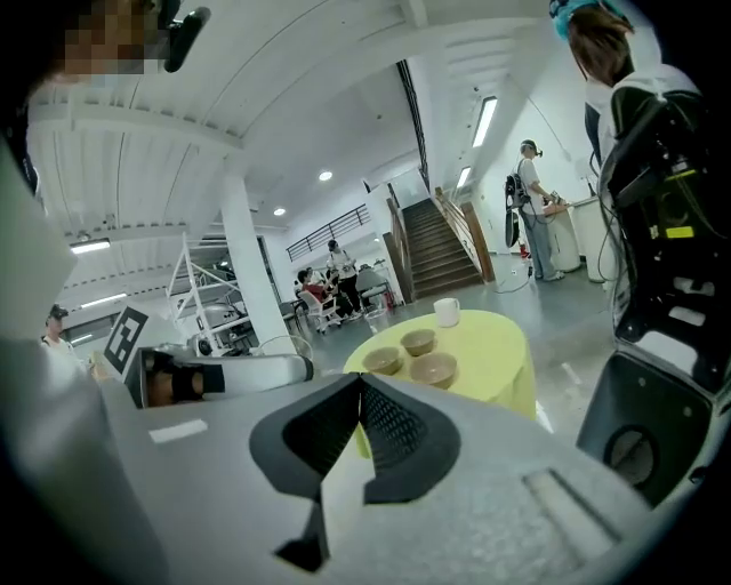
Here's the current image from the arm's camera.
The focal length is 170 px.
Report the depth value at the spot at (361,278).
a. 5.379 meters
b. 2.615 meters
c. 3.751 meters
b.

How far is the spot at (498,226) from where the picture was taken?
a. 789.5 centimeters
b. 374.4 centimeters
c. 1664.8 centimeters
b.

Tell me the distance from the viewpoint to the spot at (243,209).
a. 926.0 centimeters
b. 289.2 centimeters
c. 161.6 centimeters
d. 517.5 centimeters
c.

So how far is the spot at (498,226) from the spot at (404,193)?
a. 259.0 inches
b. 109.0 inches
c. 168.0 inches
c.

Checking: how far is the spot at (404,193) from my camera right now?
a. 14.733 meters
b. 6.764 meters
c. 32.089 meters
b.

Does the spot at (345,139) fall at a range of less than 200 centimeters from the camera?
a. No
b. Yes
a.

